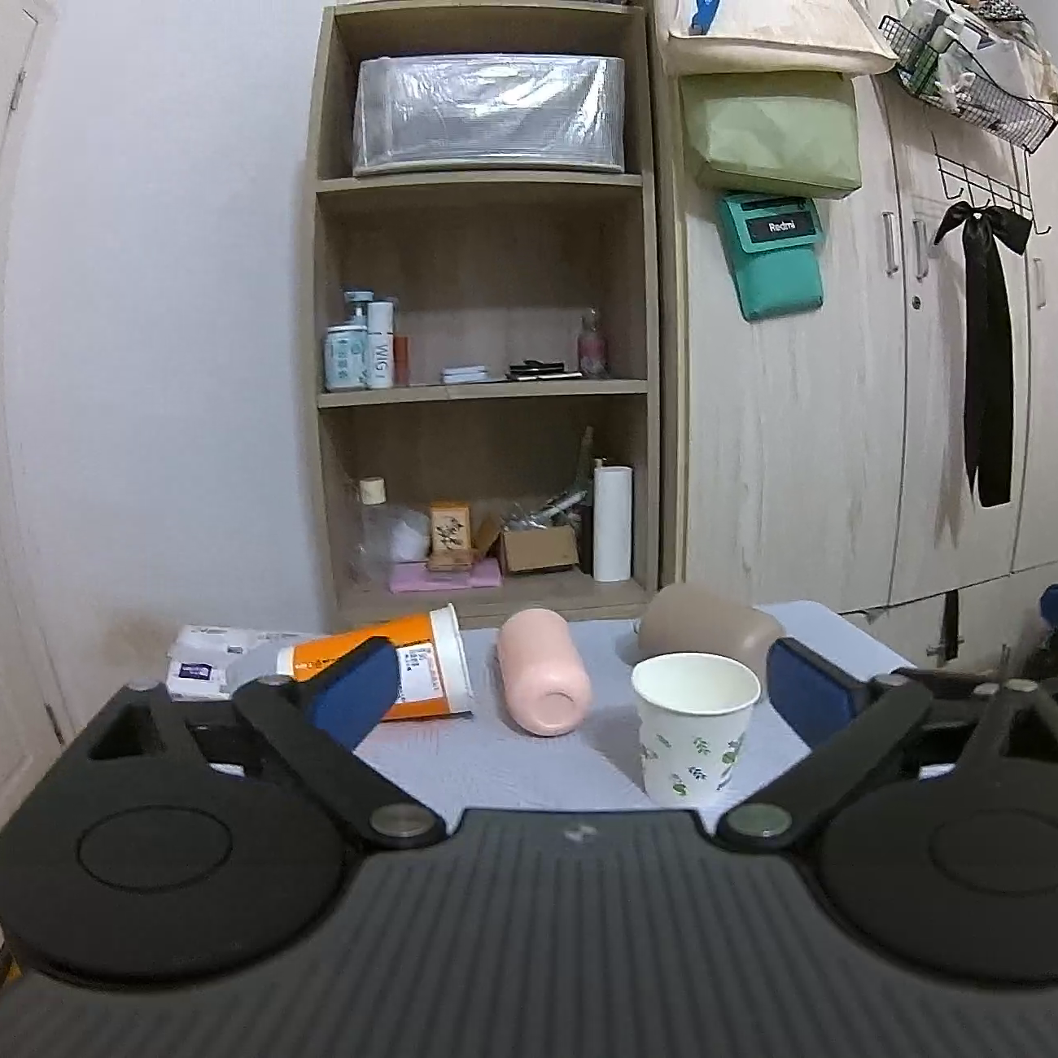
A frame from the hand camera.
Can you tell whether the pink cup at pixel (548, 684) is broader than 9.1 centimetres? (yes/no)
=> no
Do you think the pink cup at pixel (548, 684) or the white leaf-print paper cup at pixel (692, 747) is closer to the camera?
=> the white leaf-print paper cup
